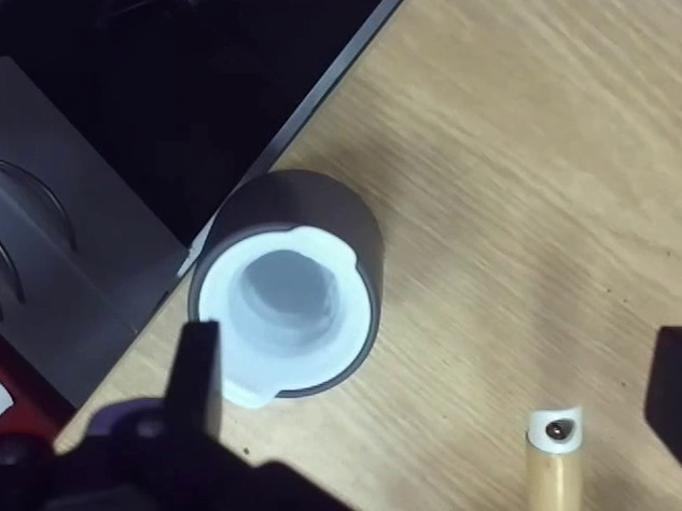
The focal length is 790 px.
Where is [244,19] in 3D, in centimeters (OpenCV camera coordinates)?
(-14.6, -35.5, 118.2)

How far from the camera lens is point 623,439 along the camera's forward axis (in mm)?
467

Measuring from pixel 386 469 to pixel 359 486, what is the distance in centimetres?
2.1

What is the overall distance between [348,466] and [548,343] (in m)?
0.140

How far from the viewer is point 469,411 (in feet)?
1.523

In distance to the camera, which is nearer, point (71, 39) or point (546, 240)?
point (546, 240)

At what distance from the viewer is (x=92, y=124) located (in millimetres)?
1226

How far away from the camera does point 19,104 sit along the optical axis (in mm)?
1082

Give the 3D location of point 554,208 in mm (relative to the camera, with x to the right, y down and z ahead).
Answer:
(111, -25, 422)

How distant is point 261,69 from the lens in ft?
3.959

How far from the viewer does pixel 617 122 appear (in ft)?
1.334

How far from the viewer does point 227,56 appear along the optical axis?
1.200 metres

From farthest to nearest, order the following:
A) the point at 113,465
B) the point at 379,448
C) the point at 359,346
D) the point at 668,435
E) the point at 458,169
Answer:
1. the point at 379,448
2. the point at 458,169
3. the point at 359,346
4. the point at 668,435
5. the point at 113,465

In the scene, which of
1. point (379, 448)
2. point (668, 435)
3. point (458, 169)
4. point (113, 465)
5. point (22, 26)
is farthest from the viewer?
point (22, 26)

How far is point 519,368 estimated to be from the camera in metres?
0.454

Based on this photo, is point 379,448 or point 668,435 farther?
point 379,448

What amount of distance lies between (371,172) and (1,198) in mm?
622

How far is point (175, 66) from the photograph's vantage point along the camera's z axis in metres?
1.203

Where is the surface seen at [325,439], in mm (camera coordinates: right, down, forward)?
(-9, 110, 474)

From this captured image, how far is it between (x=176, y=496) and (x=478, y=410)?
1.258 ft

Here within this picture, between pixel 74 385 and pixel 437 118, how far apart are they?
1.751 ft

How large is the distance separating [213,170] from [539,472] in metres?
0.964

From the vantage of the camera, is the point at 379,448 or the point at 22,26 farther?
the point at 22,26
